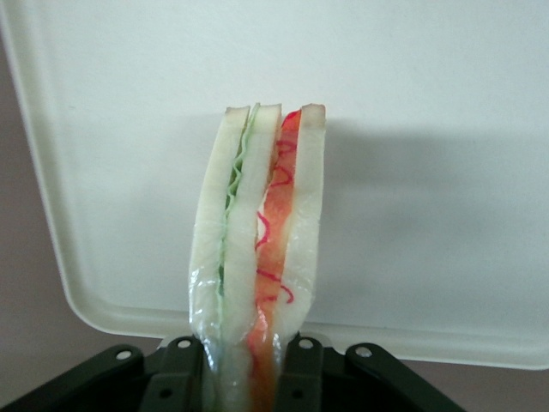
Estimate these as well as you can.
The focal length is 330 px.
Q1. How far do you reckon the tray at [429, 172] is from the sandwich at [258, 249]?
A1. 0.135 meters.

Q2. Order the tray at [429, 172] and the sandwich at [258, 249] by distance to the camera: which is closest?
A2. The sandwich.

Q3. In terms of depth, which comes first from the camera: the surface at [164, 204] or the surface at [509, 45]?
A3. The surface at [509, 45].

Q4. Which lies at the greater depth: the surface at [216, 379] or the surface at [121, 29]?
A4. The surface at [121, 29].

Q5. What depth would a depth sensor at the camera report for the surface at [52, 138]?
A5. 0.216 meters.

